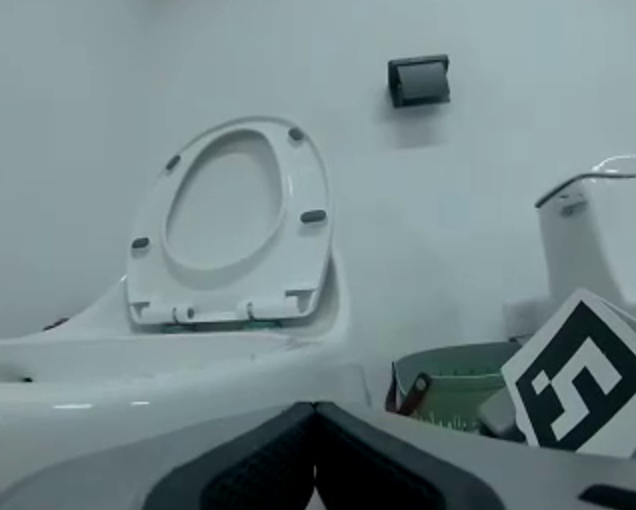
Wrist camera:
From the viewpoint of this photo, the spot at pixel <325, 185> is 18.4 inches away.
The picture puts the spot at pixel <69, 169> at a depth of 30.8 inches.
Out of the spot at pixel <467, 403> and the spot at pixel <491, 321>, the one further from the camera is the spot at pixel <491, 321>.
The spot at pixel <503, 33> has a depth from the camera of 32.7 inches.
